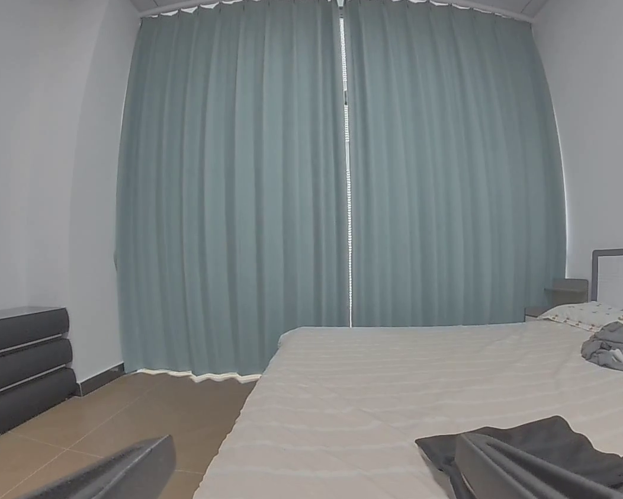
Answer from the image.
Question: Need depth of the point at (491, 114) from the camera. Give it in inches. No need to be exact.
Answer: 78 inches

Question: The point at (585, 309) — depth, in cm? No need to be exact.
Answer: 135 centimeters

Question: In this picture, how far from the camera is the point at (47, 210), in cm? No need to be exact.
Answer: 157 centimeters

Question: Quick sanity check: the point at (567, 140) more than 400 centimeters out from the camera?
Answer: nope

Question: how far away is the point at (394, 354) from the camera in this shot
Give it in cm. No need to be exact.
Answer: 108 centimeters

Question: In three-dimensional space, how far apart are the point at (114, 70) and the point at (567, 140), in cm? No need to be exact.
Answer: 339 centimeters

